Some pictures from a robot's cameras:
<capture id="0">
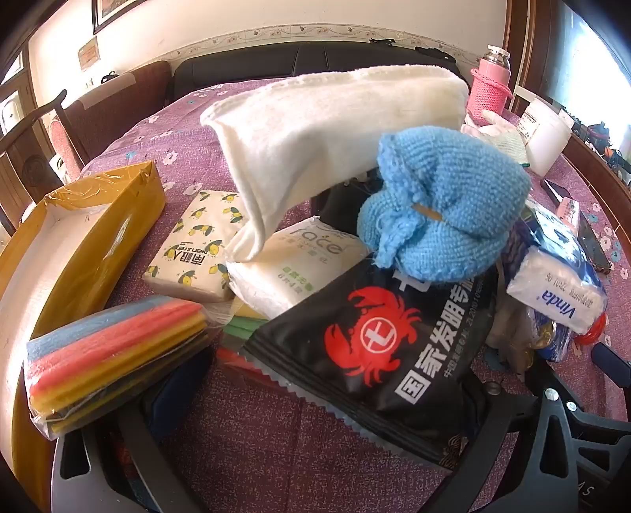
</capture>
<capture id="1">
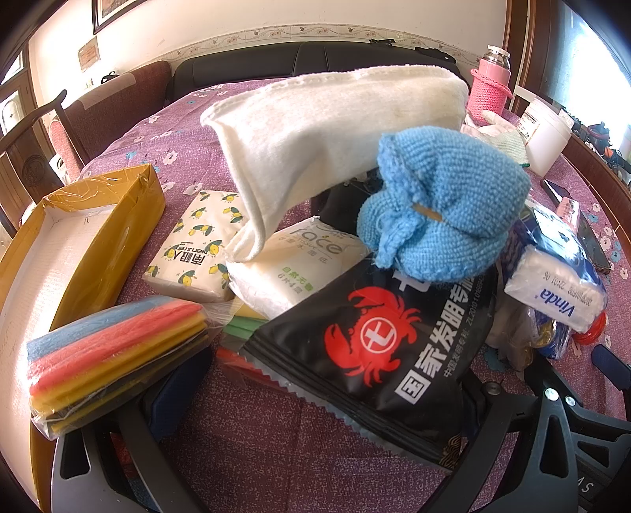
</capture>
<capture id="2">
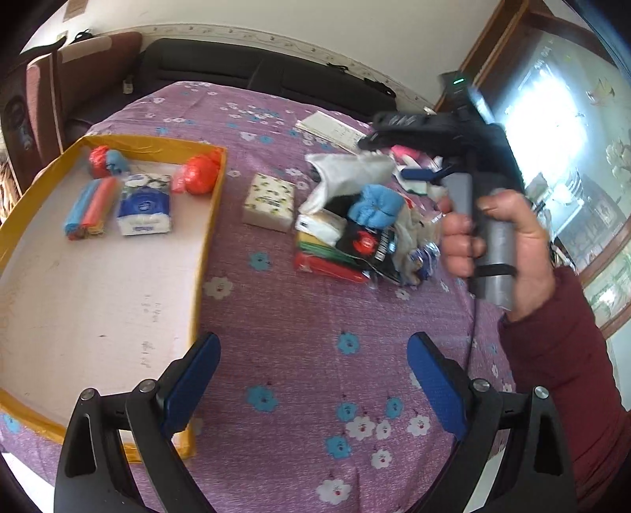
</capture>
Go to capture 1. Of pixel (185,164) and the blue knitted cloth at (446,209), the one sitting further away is pixel (185,164).
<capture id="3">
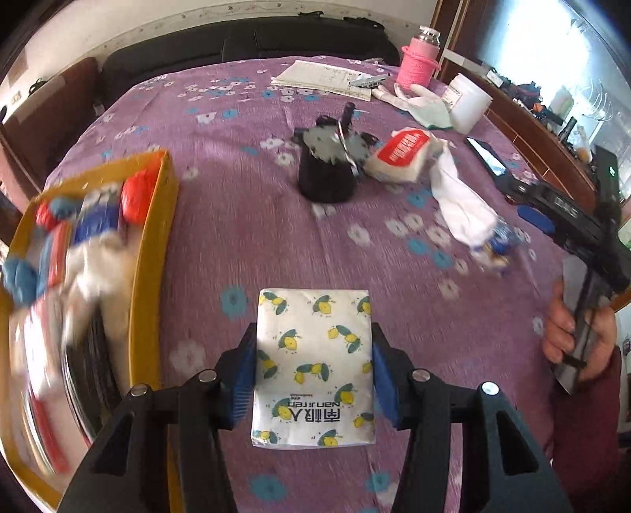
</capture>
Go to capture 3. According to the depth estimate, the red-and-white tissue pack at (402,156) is 22.4 centimetres from the camera.
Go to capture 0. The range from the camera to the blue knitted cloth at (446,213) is 5.5 centimetres.
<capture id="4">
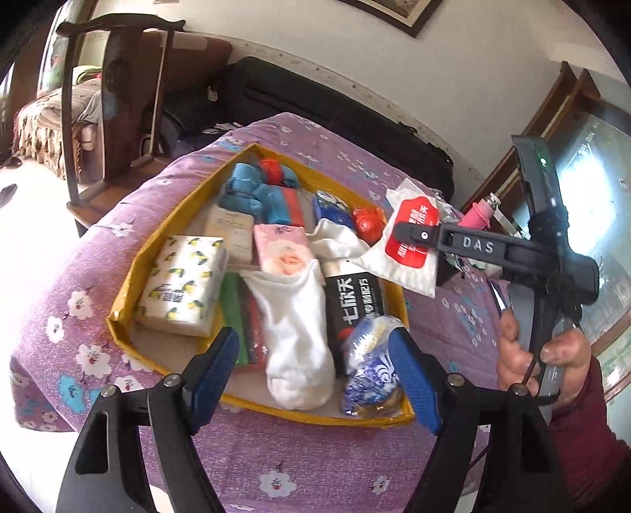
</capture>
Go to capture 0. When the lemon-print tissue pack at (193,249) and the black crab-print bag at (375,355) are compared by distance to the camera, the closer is the black crab-print bag.
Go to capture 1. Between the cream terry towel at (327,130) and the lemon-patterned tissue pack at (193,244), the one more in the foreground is the cream terry towel.
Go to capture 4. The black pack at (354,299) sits 21.3 centimetres from the camera.
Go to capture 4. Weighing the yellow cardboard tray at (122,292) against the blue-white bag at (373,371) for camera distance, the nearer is the yellow cardboard tray.
